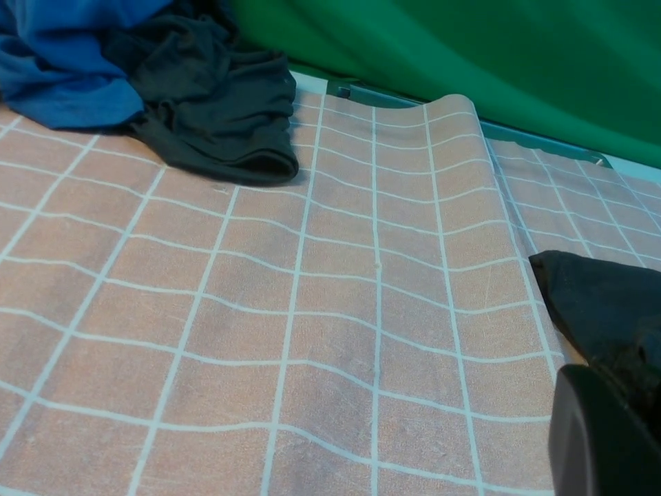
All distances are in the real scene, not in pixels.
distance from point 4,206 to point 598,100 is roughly 575 mm
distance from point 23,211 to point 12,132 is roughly 88 mm
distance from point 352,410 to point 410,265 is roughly 133 mm
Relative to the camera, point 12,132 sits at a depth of 407 mm.
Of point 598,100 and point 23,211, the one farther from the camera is point 598,100.
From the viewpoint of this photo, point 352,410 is 290 mm away.
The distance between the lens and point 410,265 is 399 mm.
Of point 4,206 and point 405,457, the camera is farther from point 4,206.
